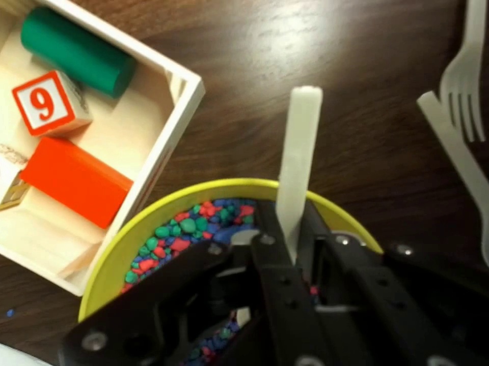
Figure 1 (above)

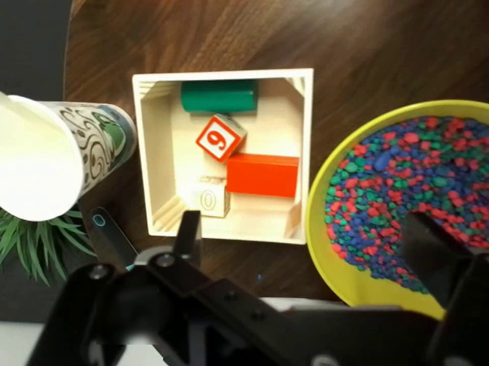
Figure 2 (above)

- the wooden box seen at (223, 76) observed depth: 10.7 inches.
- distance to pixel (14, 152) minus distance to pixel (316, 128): -2.7 inches.
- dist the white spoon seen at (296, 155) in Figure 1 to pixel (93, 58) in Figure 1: 5.3 inches.
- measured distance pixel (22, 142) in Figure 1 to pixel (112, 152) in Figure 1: 2.4 inches.
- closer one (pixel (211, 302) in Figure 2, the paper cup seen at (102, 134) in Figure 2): Pixel (211, 302) in Figure 2.
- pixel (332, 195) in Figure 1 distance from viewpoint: 10.2 inches.
